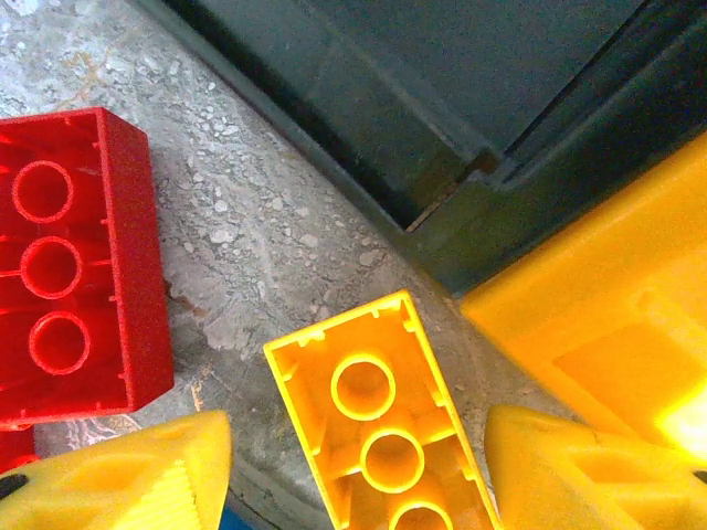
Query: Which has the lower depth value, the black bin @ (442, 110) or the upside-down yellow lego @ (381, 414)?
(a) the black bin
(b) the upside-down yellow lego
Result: b
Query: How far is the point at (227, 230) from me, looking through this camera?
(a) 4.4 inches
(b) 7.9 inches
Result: a
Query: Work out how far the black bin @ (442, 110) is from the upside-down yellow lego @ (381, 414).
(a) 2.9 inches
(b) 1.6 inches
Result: a
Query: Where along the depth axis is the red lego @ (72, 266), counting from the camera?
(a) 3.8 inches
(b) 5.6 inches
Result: a
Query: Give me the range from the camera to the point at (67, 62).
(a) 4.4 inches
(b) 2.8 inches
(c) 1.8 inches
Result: a
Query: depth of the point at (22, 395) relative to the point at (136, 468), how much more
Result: 0.8 inches
